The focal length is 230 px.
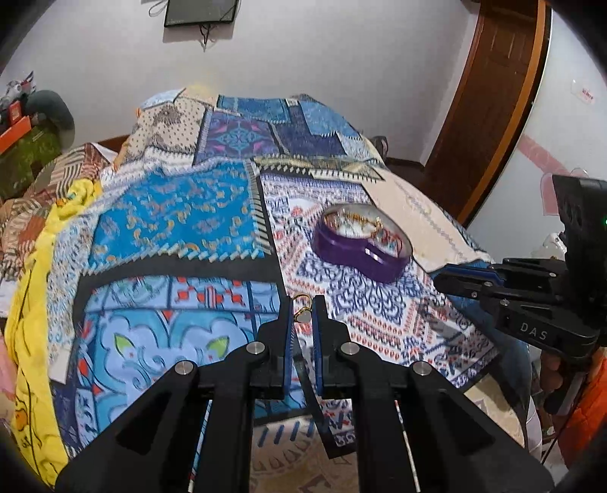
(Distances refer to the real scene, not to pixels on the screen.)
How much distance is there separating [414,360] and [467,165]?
6.642 feet

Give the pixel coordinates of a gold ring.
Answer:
[302, 311]

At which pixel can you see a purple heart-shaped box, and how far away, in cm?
(362, 252), 21.4 cm

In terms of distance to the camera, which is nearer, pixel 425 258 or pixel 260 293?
pixel 260 293

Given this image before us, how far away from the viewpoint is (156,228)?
21.7cm

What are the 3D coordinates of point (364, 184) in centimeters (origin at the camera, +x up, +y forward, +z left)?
(10.2, 38.3, -10.4)

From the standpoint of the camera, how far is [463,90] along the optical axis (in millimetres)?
1365

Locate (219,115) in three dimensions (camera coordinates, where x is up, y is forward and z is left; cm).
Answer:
(37.6, 57.2, 24.6)

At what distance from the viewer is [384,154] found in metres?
1.575

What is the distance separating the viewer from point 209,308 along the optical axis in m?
0.163

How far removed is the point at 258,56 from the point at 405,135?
1.443 m

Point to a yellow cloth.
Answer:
(34, 303)

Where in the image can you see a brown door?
(489, 106)

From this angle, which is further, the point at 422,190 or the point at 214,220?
the point at 422,190

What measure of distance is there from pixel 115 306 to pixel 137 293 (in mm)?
24

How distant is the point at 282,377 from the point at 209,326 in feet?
0.350

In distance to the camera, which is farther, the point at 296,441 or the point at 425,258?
the point at 425,258

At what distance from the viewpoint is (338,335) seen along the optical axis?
3.52 inches

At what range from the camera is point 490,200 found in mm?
952

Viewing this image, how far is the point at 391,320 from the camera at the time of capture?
190mm

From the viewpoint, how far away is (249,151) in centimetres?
50.8
